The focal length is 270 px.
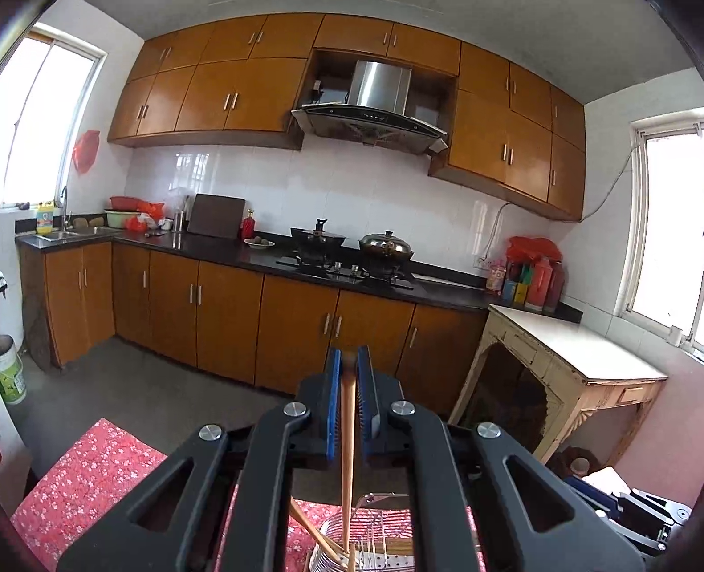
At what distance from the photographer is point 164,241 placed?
138.2 cm

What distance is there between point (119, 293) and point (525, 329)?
2.25 m

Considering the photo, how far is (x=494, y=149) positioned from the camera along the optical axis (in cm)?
131.1

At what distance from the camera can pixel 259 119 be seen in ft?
4.24

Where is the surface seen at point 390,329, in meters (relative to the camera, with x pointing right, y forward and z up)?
(0.192, 1.347, -0.216)

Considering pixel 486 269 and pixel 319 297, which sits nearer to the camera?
pixel 319 297

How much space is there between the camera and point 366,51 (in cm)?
119.2

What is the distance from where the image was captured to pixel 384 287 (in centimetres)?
136.0

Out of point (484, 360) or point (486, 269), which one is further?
point (486, 269)

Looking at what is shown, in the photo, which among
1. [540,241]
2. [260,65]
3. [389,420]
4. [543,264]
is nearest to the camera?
[389,420]

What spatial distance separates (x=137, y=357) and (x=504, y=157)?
258.6 centimetres

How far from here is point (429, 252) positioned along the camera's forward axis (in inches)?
71.82

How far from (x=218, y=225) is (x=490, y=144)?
5.966 feet

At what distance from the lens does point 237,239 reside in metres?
1.74

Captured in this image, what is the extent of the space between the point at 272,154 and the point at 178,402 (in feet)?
5.43

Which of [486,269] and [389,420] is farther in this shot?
[486,269]

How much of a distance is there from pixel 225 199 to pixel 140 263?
2.406 feet

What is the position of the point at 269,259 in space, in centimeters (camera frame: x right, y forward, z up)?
(-44.0, 142.3, 14.3)

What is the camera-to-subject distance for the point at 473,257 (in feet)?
6.01

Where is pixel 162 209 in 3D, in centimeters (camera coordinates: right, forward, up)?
(-143.8, 167.4, 58.4)

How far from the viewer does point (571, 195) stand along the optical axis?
135.4cm

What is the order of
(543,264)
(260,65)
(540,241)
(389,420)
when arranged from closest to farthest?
(389,420) < (260,65) < (543,264) < (540,241)

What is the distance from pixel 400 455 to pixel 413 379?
4.809 feet
